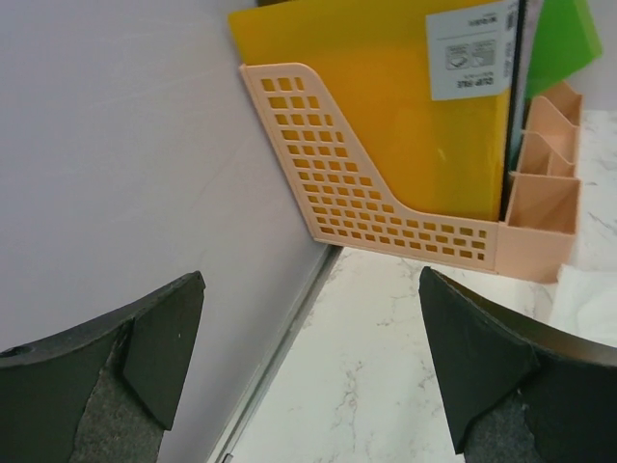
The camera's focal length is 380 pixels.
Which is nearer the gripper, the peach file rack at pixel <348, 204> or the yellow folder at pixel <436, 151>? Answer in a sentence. The closer one is the yellow folder.
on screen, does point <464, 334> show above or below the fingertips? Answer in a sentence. Point <464, 334> appears below the fingertips in the camera image.
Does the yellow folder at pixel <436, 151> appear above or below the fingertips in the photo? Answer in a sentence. The yellow folder at pixel <436, 151> appears above the fingertips in the photo.
